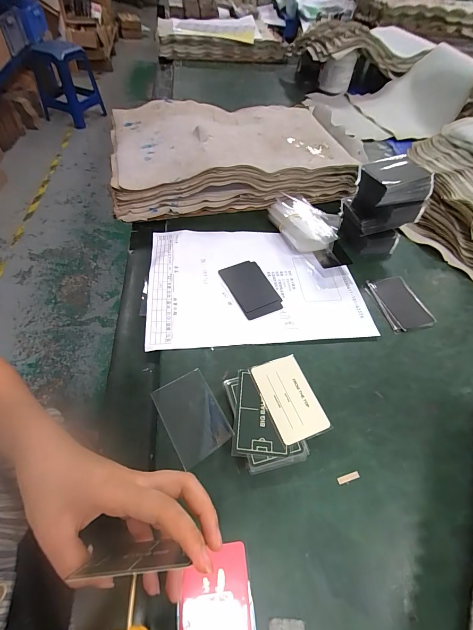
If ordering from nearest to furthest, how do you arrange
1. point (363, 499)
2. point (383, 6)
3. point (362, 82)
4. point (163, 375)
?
point (363, 499), point (163, 375), point (362, 82), point (383, 6)

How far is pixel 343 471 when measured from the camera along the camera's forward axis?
292mm

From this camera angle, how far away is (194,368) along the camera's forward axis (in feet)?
1.112

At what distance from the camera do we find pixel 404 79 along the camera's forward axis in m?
0.897

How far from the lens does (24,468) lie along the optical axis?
0.217 m

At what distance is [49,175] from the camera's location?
1952 millimetres

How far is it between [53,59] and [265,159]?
7.939 feet

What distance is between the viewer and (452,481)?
0.293 meters

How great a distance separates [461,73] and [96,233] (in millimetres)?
1592

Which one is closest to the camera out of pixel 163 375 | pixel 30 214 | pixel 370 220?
pixel 163 375

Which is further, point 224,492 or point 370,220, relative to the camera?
point 370,220

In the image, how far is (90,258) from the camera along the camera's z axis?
1506 mm

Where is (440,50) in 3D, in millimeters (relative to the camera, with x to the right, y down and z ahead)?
(578, -748, 847)

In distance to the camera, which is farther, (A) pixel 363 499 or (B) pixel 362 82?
(B) pixel 362 82

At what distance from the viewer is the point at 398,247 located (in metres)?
0.496

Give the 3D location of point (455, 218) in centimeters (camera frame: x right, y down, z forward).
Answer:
(36.8, -16.3, 50.3)

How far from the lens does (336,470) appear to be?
0.959 feet

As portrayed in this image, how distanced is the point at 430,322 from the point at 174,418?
1.165 feet

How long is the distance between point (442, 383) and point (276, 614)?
0.288 m

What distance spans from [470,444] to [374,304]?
0.193m

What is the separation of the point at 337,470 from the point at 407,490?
6.6cm

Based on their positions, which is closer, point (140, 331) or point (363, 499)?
point (363, 499)

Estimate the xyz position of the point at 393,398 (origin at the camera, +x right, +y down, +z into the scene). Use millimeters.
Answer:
(178, 95, 339)
